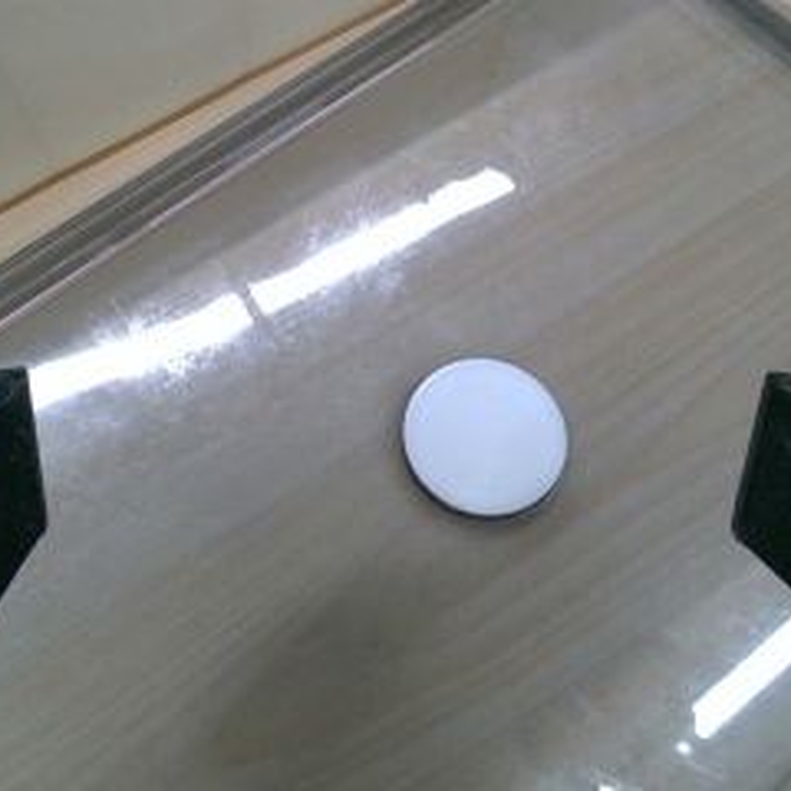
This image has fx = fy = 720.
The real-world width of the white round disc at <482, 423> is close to 3.5 cm.
